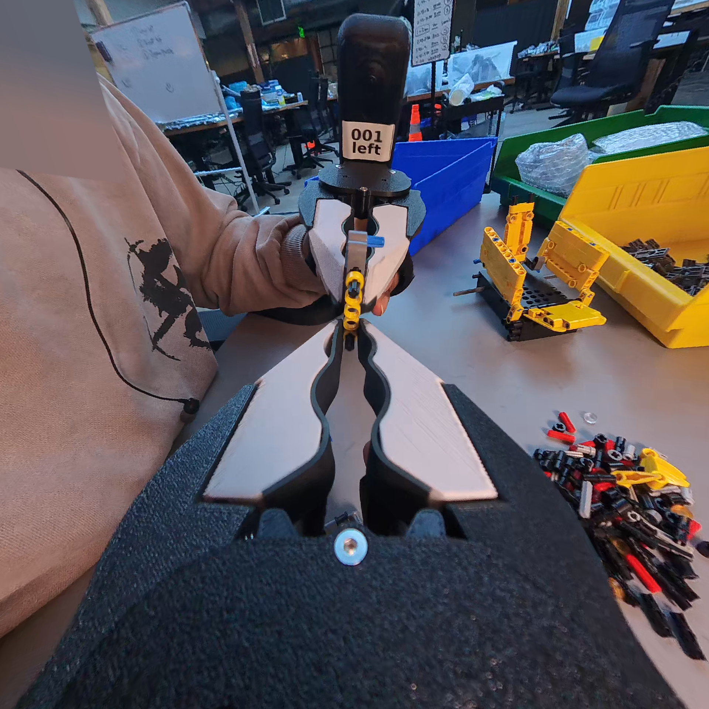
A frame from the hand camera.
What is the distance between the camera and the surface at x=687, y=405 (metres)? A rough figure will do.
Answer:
Approximately 0.22 m.
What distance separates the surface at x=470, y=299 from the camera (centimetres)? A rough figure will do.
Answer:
Roughly 35 cm.
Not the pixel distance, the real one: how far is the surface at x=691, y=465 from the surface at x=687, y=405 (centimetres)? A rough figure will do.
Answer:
About 5 cm, straight-line.
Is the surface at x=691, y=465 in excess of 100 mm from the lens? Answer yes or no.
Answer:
yes
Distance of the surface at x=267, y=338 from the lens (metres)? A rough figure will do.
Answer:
Estimated at 0.36 m.
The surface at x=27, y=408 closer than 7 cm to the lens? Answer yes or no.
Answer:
no
